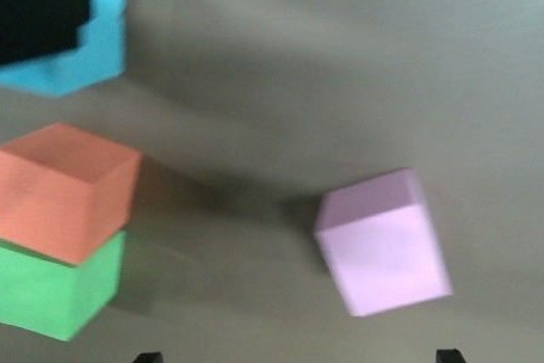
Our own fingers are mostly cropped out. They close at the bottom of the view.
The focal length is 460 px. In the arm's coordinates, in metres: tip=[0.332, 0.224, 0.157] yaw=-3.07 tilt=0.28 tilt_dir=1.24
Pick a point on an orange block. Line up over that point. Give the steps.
Orange block: at (62, 191)
Spot straight below the gripper: (332, 221)
Error right in the picture ~ -0.152 m
Error up in the picture ~ 0.021 m
Picture right, in the arm's axes = (cos(yaw), sin(yaw)) = (cos(-3.07), sin(-3.07)) = (-0.997, -0.072)
Picture up, in the arm's axes = (-sin(yaw), cos(yaw)) = (0.072, -0.997)
Move = error right * picture right + error up * picture up = -0.152 * (-0.997, -0.072) + 0.021 * (0.072, -0.997) = (0.153, -0.010) m
New position = tip + move = (0.332, 0.224) + (0.153, -0.010) = (0.485, 0.214) m
Distance to move = sqrt(0.153**2 + (-0.010)**2) = 0.153 m
Already lined up (within 0.02 m)? 0.153 >= 0.02, so no
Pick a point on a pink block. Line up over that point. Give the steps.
Pink block: at (384, 241)
Spot straight below the gripper: (332, 221)
Error right in the picture ~ 0.031 m
Error up in the picture ~ -0.007 m
Picture right, in the arm's axes = (cos(yaw), sin(yaw)) = (cos(-3.07), sin(-3.07)) = (-0.997, -0.072)
Picture up, in the arm's axes = (-sin(yaw), cos(yaw)) = (0.072, -0.997)
Move = error right * picture right + error up * picture up = 0.031 * (-0.997, -0.072) + (-0.007) * (0.072, -0.997) = (-0.031, 0.005) m
New position = tip + move = (0.332, 0.224) + (-0.031, 0.005) = (0.301, 0.229) m
Distance to move = sqrt((-0.031)**2 + 0.005**2) = 0.031 m
Already lined up (within 0.02 m)? 0.031 >= 0.02, so no
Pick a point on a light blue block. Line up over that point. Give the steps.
Light blue block: at (105, 31)
Spot straight below the gripper: (332, 221)
Error right in the picture ~ -0.133 m
Error up in the picture ~ 0.105 m
Picture right, in the arm's axes = (cos(yaw), sin(yaw)) = (cos(-3.07), sin(-3.07)) = (-0.997, -0.072)
Picture up, in the arm's axes = (-sin(yaw), cos(yaw)) = (0.072, -0.997)
Move = error right * picture right + error up * picture up = -0.133 * (-0.997, -0.072) + 0.105 * (0.072, -0.997) = (0.140, -0.095) m
New position = tip + move = (0.332, 0.224) + (0.140, -0.095) = (0.472, 0.129) m
Distance to move = sqrt(0.140**2 + (-0.095)**2) = 0.169 m
Already lined up (within 0.02 m)? 0.169 >= 0.02, so no
